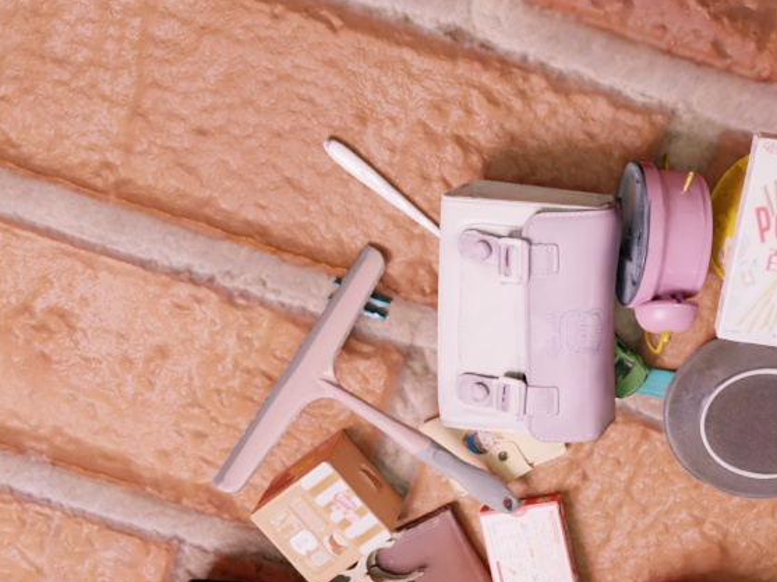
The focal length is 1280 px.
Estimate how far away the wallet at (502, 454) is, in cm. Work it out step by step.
Edges: (419, 427), (566, 454)
Actual span ≈ 13.6 cm
Span in pixels = √((566 - 419)² + (454 - 427)²) = 149 px
Distance = focal length × actual span / span in pixels = 1280 × 13.6 / 149 = 116.8 cm
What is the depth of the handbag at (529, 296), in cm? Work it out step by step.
Edges: (537, 186), (537, 440)
Actual span ≈ 20.8 cm
Span in pixels = 440 - 186 = 254 px
Distance = focal length × actual span / span in pixels = 1280 × 20.8 / 254 = 104.8 cm
